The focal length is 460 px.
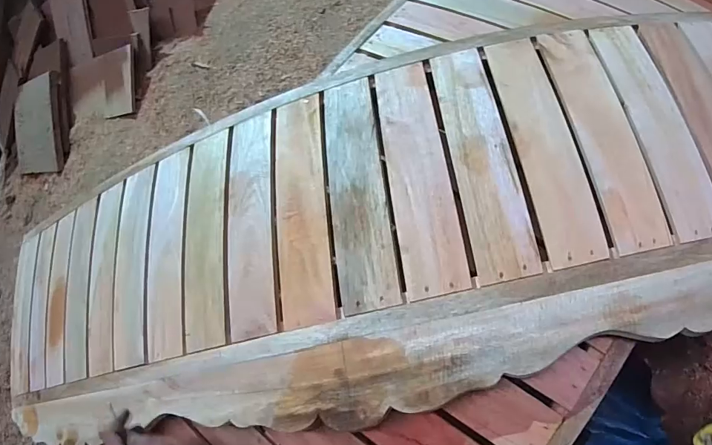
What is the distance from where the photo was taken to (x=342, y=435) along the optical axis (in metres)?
0.495

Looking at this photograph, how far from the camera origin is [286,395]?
1.613ft

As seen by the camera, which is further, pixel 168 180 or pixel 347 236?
pixel 168 180

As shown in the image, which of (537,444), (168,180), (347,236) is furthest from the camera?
(168,180)

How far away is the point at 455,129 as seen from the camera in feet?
1.796

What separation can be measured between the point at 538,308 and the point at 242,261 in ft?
1.204

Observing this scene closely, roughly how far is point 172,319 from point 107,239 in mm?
241

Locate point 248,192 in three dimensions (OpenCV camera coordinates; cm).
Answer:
(-15.0, -4.5, 62.5)

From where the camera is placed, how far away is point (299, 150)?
621 mm

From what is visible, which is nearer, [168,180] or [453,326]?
[453,326]

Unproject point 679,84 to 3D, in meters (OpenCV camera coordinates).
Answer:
(0.406, -0.206, 0.469)

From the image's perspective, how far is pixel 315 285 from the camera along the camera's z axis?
531 millimetres

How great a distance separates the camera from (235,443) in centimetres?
53.9

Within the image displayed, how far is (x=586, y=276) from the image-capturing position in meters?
0.424

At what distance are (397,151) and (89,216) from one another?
59.5 centimetres

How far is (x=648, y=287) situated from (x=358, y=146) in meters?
0.387

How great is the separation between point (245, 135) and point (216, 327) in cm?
28.9

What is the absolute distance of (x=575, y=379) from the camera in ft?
1.424

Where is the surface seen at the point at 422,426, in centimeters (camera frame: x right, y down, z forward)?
(7.0, 22.6, 46.8)

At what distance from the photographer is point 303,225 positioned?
56.9 centimetres

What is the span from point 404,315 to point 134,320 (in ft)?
1.368

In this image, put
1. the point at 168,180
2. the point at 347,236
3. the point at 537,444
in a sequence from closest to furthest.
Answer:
the point at 537,444, the point at 347,236, the point at 168,180
